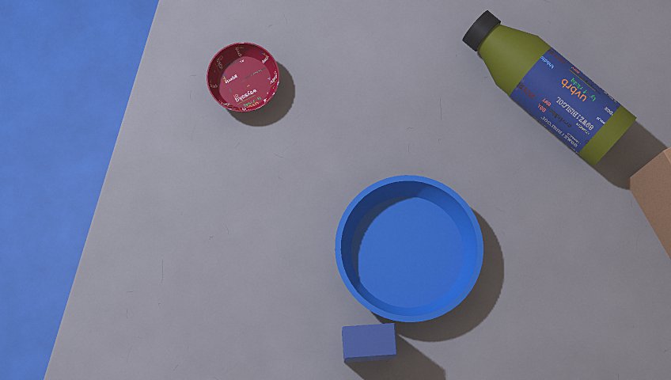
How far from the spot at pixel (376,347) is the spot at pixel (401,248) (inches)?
3.7
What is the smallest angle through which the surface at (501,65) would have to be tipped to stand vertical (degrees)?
38
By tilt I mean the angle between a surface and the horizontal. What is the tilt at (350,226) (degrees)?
65
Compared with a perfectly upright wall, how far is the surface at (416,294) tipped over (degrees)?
90
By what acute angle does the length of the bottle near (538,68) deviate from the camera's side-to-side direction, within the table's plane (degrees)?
42
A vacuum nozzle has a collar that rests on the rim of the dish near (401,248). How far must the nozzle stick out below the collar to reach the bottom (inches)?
0.7
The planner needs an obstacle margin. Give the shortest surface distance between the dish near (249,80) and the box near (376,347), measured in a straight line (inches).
7.1
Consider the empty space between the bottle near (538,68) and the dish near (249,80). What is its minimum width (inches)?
5.6
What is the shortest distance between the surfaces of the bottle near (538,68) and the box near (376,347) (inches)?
7.5
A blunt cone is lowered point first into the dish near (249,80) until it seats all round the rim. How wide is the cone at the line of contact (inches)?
2.1
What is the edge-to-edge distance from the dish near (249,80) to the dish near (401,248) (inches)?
3.9
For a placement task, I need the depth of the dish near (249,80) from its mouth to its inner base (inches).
0.5
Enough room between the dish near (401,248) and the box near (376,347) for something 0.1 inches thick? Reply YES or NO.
YES
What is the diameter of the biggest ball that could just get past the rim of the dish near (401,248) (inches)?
4.0
